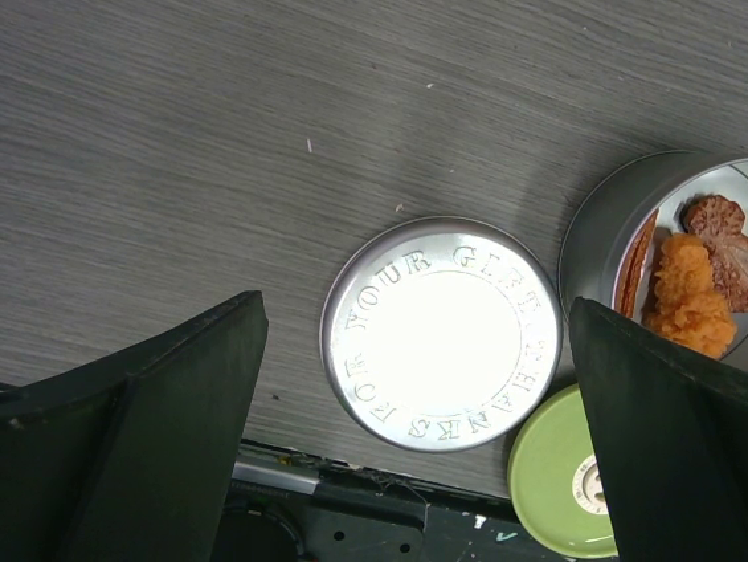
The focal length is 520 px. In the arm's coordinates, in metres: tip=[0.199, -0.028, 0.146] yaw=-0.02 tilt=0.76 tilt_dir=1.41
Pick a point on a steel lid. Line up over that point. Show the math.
Steel lid: pixel (442, 317)
Where the gripper would land: (386, 248)
Error right in the image ~ 0.030 m
Error up in the image ~ -0.036 m
Image right, in the arm's axes = (cos(yaw), sin(yaw)) = (cos(-0.02), sin(-0.02)) = (1.000, -0.020)
Image up, in the arm's axes = (-sin(yaw), cos(yaw)) = (0.020, 1.000)
Move = error right * image right + error up * image up = 0.030 * (1.000, -0.020) + (-0.036) * (0.020, 1.000) = (0.029, -0.037) m
Target = tip + move = (0.199, -0.028) + (0.029, -0.037) = (0.228, -0.065) m
Length of the move = sqrt(0.029**2 + (-0.037)**2) = 0.047 m
Already lined up (within 0.02 m)? 0.047 >= 0.02, so no
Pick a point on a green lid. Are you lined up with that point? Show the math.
Green lid: pixel (554, 479)
Where the gripper would land: (386, 248)
Error right in the image ~ 0.100 m
Error up in the image ~ -0.138 m
Image right, in the arm's axes = (cos(yaw), sin(yaw)) = (cos(-0.02), sin(-0.02)) = (1.000, -0.020)
Image up, in the arm's axes = (-sin(yaw), cos(yaw)) = (0.020, 1.000)
Move = error right * image right + error up * image up = 0.100 * (1.000, -0.020) + (-0.138) * (0.020, 1.000) = (0.097, -0.140) m
Target = tip + move = (0.199, -0.028) + (0.097, -0.140) = (0.296, -0.168) m
Length of the move = sqrt(0.097**2 + (-0.140)**2) = 0.170 m
Lined up (within 0.02 m)? 0.170 >= 0.02, so no
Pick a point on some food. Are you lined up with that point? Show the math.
Food: pixel (693, 317)
Where the gripper would land: (386, 248)
Error right in the image ~ 0.160 m
Error up in the image ~ -0.034 m
Image right, in the arm's axes = (cos(yaw), sin(yaw)) = (cos(-0.02), sin(-0.02)) = (1.000, -0.020)
Image up, in the arm's axes = (-sin(yaw), cos(yaw)) = (0.020, 1.000)
Move = error right * image right + error up * image up = 0.160 * (1.000, -0.020) + (-0.034) * (0.020, 1.000) = (0.159, -0.037) m
Target = tip + move = (0.199, -0.028) + (0.159, -0.037) = (0.358, -0.065) m
Length of the move = sqrt(0.159**2 + (-0.037)**2) = 0.163 m
Lined up (within 0.02 m)? 0.163 >= 0.02, so no
